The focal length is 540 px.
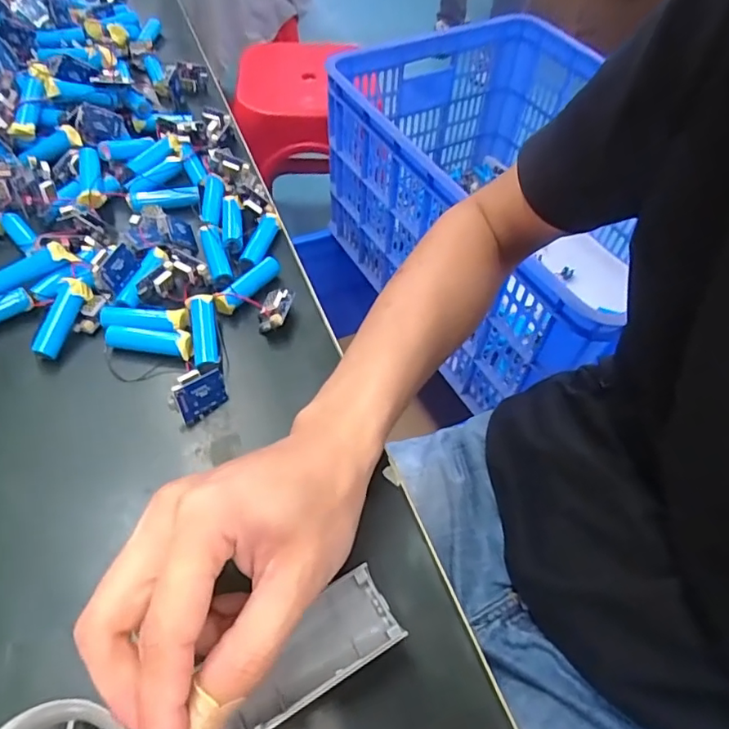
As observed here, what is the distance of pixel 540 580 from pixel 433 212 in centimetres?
44.9

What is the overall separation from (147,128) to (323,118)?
617 mm

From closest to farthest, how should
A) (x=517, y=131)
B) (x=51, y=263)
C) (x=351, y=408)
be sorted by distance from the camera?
(x=351, y=408), (x=51, y=263), (x=517, y=131)

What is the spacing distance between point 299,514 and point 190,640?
55mm

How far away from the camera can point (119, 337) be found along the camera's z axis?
329mm

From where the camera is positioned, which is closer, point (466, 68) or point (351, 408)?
point (351, 408)

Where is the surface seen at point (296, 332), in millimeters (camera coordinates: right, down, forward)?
(-46, -22, 361)

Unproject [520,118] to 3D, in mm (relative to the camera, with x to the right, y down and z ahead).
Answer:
(286, -450, 983)

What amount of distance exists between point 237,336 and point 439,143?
77.2 cm

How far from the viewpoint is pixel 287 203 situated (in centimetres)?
148.4

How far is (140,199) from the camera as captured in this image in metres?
0.398

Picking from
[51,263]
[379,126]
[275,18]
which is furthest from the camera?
[275,18]

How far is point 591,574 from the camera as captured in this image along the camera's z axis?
1.240ft

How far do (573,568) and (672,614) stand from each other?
0.210 feet

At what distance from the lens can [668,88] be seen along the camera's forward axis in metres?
0.248

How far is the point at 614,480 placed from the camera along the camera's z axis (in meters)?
0.385

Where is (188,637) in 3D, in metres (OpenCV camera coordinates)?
(-0.056, 0.088, 0.172)

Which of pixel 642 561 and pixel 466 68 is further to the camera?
pixel 466 68

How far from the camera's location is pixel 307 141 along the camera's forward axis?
1024 millimetres

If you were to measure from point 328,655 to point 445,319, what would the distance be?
19.6 cm

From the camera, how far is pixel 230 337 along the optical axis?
0.350 metres

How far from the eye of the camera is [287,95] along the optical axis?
1.000m

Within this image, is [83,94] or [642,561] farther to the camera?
[83,94]
